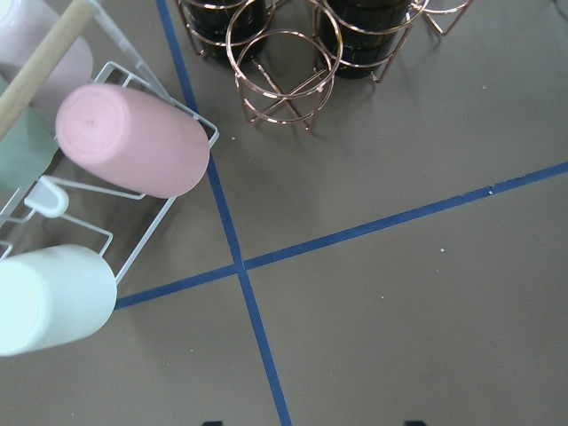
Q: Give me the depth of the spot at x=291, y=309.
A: about 0.398 m
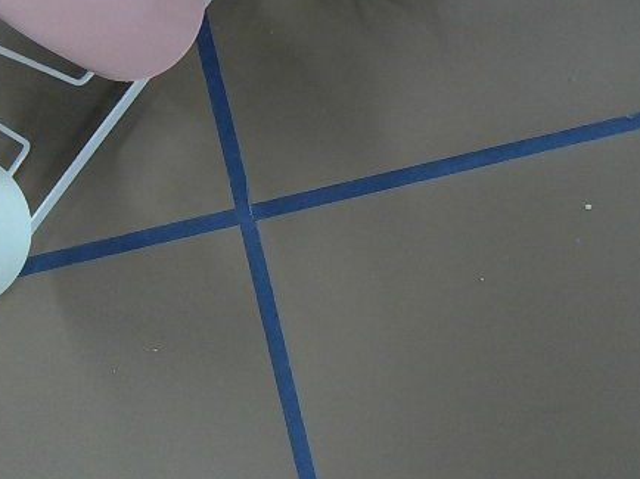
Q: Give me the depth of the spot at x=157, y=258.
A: about 0.391 m
